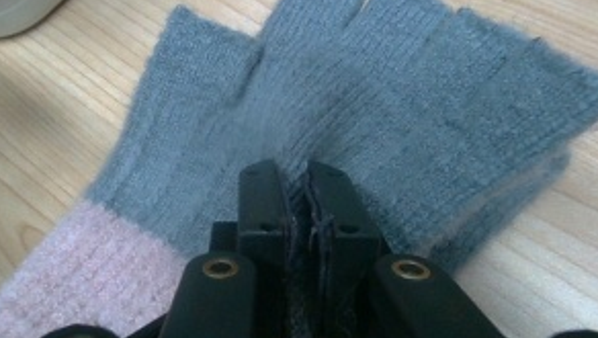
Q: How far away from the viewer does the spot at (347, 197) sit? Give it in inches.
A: I'd estimate 3.3 in.
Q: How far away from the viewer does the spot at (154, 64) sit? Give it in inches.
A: I'd estimate 4.7 in.
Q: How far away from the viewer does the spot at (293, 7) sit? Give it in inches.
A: I'd estimate 4.7 in.
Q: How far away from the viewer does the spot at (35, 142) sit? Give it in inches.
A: I'd estimate 6.4 in.
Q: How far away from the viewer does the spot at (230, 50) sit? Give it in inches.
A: I'd estimate 4.6 in.
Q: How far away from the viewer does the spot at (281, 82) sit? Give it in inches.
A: I'd estimate 4.2 in.
